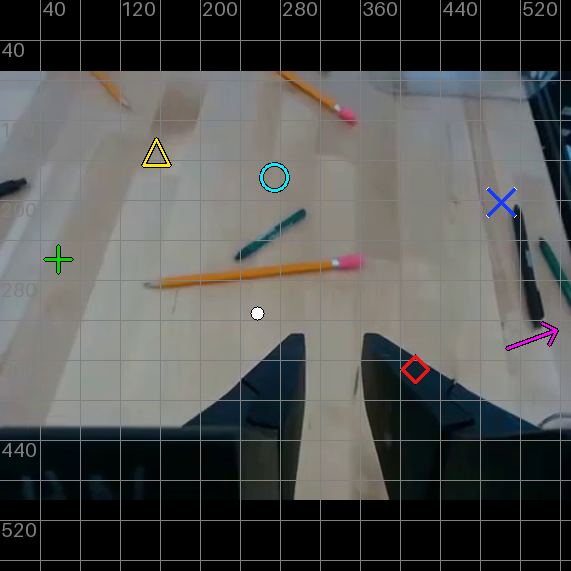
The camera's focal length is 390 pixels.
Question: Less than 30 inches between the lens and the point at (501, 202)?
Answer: yes

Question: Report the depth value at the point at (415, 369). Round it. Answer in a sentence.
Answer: The point at (415, 369) sits about 3 inches away.

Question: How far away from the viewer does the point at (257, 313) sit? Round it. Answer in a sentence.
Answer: It's 14 inches away.

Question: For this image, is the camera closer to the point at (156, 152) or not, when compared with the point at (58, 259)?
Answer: no

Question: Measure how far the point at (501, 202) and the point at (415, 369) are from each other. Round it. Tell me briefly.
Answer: Looks like 17 inches.

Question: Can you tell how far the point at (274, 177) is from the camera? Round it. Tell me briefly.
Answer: 17 inches, roughly.

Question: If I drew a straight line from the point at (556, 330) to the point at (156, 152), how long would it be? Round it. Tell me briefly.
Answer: About 18 inches.

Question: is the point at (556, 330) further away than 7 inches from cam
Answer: yes

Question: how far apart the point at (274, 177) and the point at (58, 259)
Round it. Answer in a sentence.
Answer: That's roughly 9 inches.

